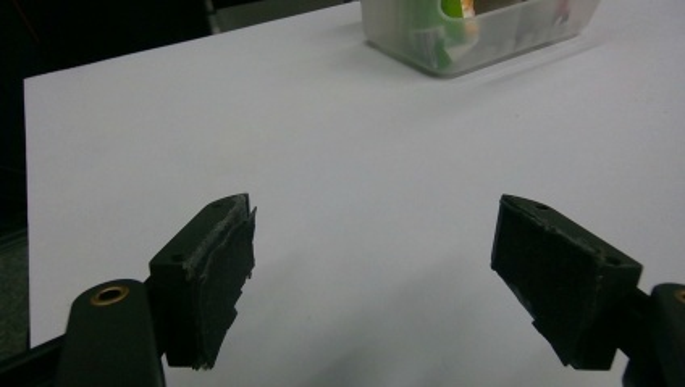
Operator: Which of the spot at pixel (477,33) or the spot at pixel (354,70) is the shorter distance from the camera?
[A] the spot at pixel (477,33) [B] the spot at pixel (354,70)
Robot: [A]
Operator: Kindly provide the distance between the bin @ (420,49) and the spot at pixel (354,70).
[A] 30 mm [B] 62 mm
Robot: [B]
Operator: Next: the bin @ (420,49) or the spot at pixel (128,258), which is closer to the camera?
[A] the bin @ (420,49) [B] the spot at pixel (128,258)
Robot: [B]
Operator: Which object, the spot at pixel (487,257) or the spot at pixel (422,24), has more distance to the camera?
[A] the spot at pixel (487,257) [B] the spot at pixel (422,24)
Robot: [B]
